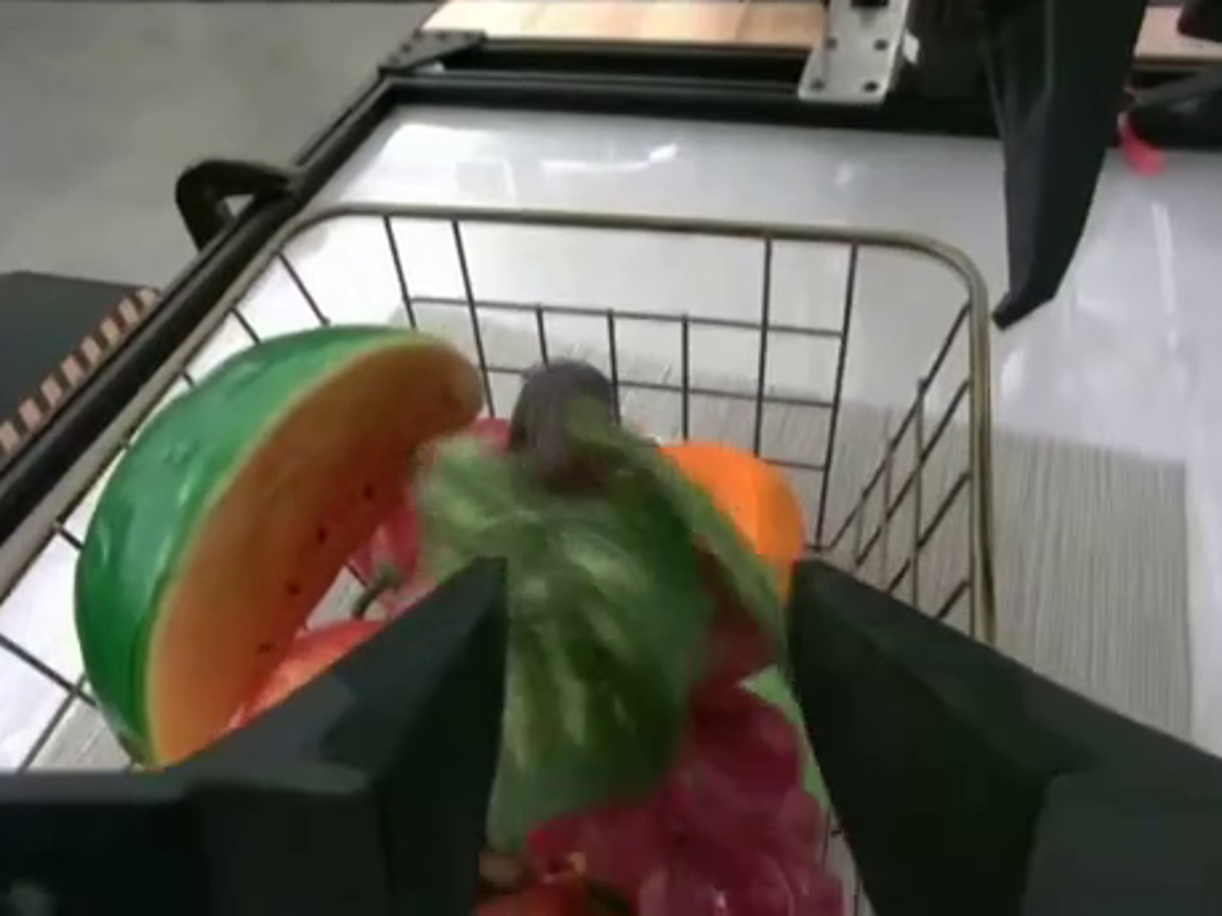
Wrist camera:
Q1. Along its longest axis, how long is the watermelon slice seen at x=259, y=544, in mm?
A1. 114 mm

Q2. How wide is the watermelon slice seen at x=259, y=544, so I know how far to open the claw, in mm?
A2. 64 mm

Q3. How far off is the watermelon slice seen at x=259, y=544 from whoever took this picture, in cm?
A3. 21.2 cm

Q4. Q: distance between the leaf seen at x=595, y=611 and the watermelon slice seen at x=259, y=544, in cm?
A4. 11.9 cm

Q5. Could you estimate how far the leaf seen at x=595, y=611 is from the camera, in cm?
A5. 12.4 cm

